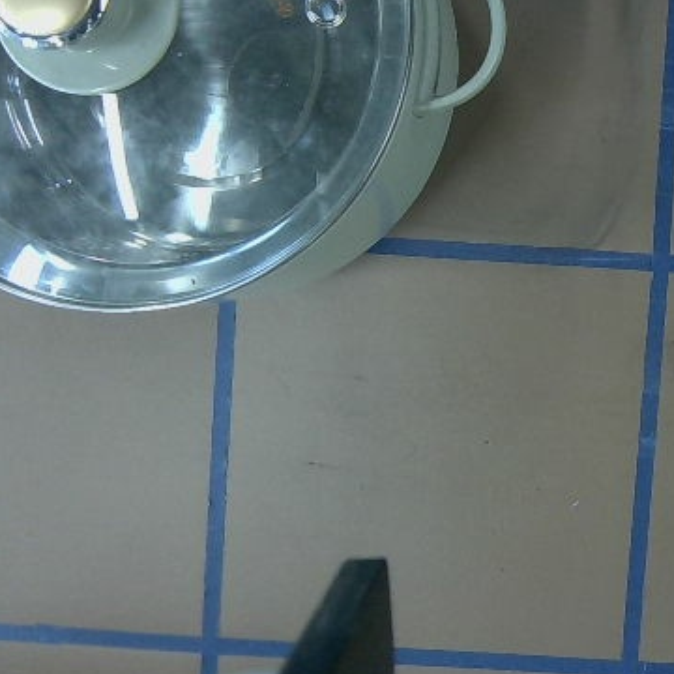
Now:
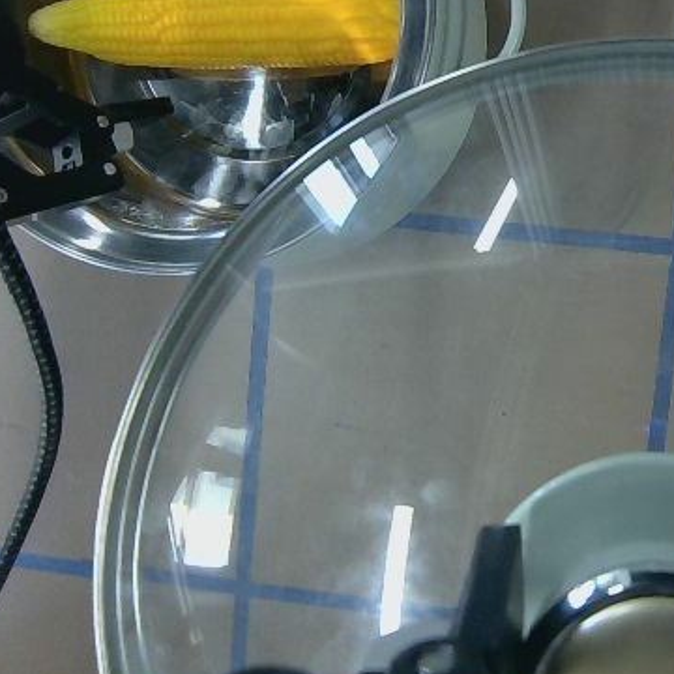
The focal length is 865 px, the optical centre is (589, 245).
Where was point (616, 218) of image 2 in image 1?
[596, 235]
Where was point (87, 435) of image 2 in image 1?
[38, 490]
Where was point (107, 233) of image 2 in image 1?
[66, 270]
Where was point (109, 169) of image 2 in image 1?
moved
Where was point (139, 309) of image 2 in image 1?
[93, 353]
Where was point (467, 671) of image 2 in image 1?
on the gripper
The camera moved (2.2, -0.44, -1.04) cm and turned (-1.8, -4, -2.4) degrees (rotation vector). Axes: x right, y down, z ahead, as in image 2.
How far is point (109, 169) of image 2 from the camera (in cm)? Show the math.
Match in image 1: it moved, so can't triangulate
Depth by eye ≈ 37.3 cm
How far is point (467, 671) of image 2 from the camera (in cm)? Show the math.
Match in image 1: it moves with the camera, so can't triangulate
Depth by eye ≈ 10.7 cm
